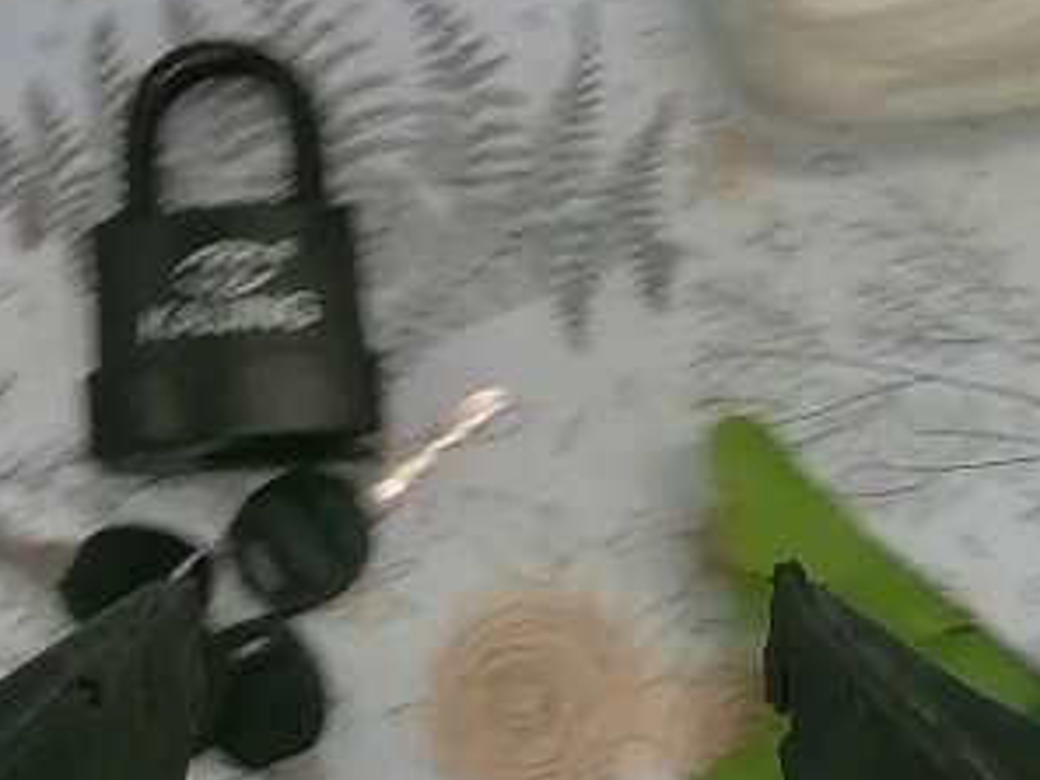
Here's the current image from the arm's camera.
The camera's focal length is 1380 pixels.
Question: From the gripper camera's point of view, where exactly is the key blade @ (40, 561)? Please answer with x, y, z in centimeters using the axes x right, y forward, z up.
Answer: [-9.1, 27.5, -2.5]

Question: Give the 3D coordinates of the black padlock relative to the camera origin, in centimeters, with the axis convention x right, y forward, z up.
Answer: [-4.9, 25.6, 1.6]

